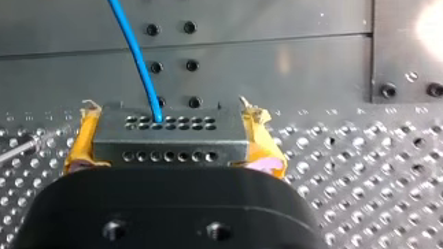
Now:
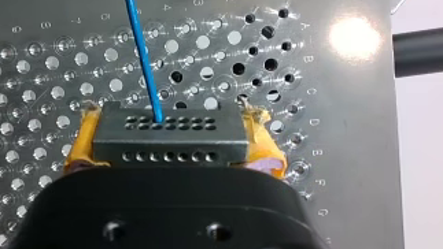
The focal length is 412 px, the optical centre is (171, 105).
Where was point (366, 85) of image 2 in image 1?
out of view
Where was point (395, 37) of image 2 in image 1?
out of view
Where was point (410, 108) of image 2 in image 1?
out of view
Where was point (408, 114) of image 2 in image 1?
out of view
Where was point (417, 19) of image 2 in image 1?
out of view
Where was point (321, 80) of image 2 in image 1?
out of view
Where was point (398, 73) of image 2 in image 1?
out of view
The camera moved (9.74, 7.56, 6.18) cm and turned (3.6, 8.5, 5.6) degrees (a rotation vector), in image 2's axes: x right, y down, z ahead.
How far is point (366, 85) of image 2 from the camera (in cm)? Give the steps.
Match in image 1: out of view, so can't triangulate
Estimated depth ≈ 26.9 cm
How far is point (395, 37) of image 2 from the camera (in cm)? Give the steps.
Match in image 1: out of view, so can't triangulate
Estimated depth ≈ 28.4 cm
